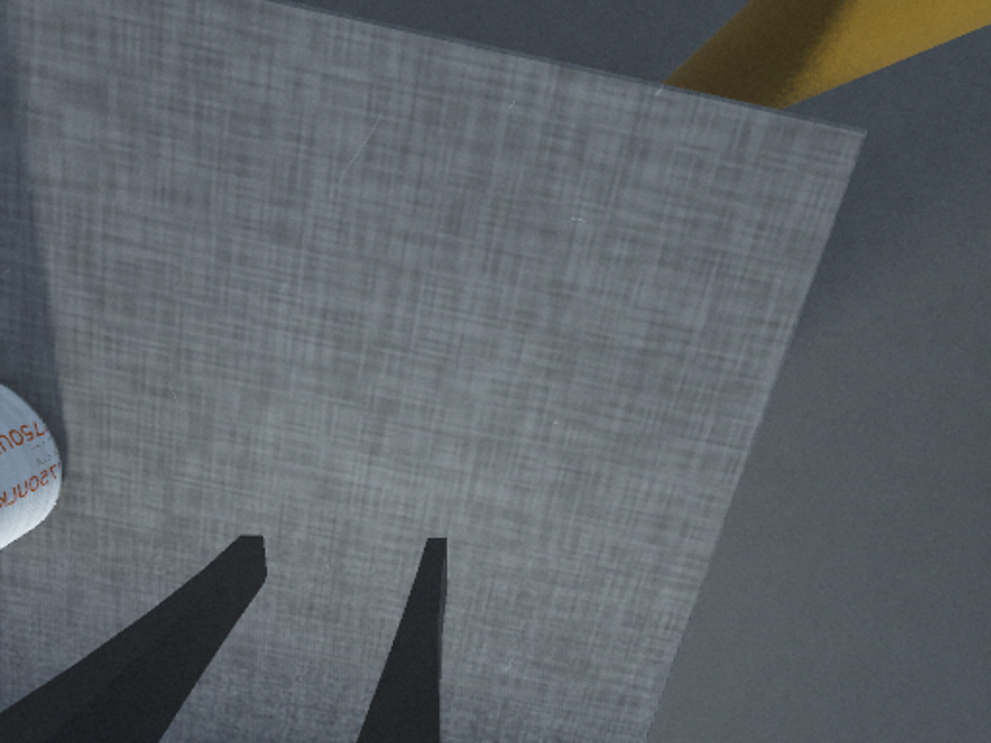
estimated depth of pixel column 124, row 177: 19.7cm
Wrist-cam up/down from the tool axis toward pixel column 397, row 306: Up
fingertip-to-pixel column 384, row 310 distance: 10.8cm
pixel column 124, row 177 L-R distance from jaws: Left by 10.3cm
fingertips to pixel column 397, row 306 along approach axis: 9.9cm
